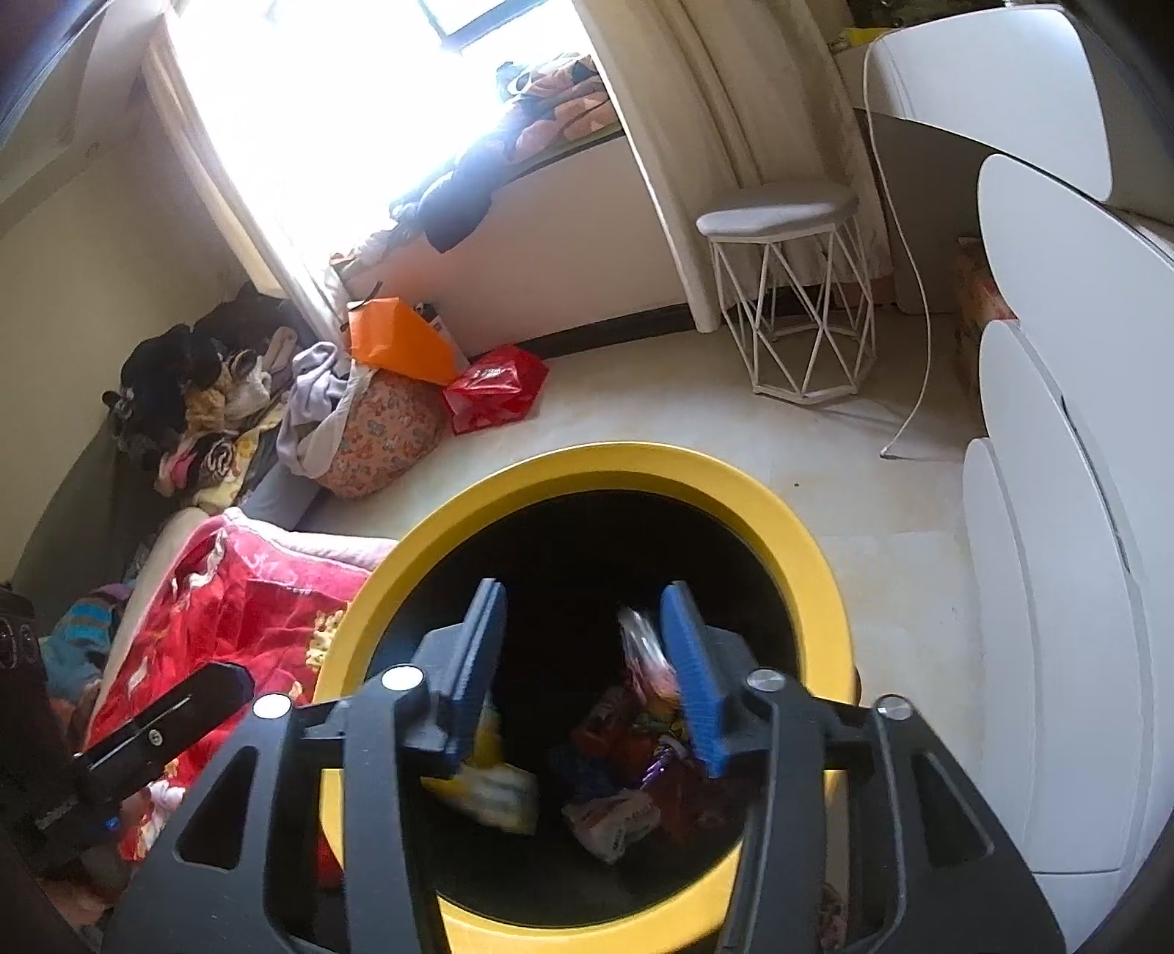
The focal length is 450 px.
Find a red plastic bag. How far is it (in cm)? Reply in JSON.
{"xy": [499, 389], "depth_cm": 138.1}
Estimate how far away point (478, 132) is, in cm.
99.0
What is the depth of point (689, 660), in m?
0.089
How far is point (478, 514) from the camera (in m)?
0.270
